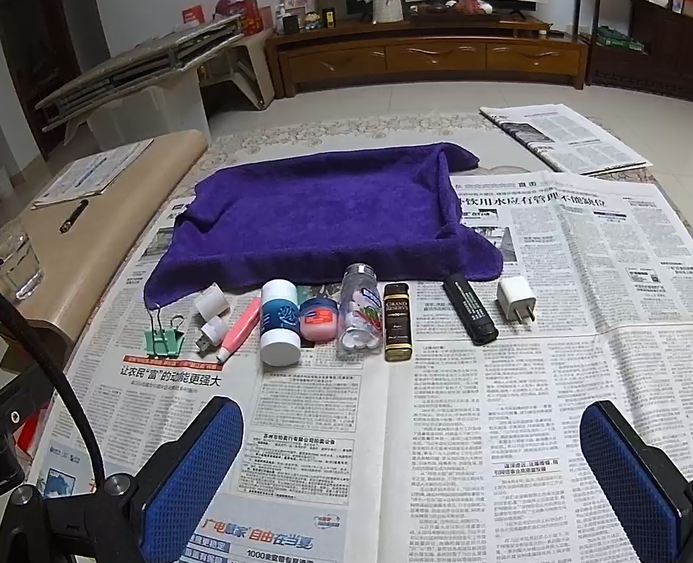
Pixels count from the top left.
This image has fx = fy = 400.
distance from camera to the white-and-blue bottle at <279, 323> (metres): 0.334
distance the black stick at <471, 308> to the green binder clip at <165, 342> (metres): 0.311
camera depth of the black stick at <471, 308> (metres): 0.338
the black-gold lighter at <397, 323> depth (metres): 0.343
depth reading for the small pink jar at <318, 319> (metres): 0.350
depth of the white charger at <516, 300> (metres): 0.318
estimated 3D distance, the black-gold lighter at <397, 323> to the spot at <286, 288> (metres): 0.108
